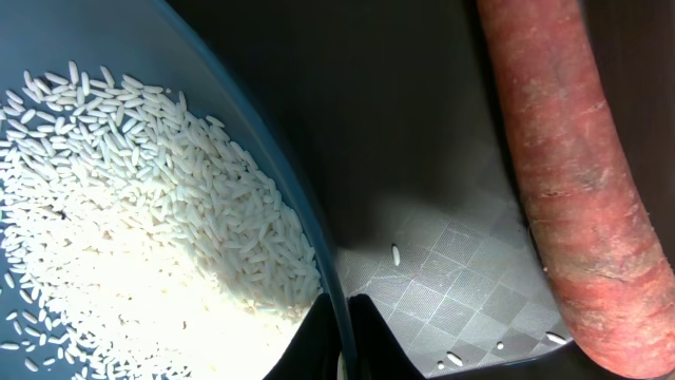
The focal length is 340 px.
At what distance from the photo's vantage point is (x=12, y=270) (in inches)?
4.67

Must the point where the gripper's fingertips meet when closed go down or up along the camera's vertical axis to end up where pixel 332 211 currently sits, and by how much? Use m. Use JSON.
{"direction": "up", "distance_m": 0.027}

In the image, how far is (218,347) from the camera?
0.402ft

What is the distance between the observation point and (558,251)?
0.087 m

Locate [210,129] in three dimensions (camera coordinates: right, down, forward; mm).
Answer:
(-38, -18, 100)

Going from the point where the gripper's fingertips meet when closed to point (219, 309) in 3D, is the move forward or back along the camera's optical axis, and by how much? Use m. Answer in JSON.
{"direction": "forward", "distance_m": 0.021}

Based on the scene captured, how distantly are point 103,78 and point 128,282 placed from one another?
0.223 feet

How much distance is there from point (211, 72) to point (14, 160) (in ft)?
0.235

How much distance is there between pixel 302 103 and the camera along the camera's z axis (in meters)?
0.103

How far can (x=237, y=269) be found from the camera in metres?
0.109

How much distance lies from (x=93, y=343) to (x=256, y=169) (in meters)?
0.097

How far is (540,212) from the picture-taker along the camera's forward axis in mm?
87

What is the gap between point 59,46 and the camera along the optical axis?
97 mm

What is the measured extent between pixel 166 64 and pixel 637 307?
0.138 meters

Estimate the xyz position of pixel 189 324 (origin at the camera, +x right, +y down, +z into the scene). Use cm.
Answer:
(-5.4, 4.8, 12.1)

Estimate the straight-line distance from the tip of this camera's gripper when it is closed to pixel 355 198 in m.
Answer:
0.035

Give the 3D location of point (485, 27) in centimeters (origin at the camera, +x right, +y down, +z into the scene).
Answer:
(3.6, -4.0, 8.3)

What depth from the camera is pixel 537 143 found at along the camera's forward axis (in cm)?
8.1

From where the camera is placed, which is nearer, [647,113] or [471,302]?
[647,113]

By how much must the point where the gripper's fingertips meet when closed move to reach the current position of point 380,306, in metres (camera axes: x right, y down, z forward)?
(0.015, 0.007, 0.025)

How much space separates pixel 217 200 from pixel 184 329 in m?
0.054

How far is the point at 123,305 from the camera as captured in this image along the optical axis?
0.401 feet
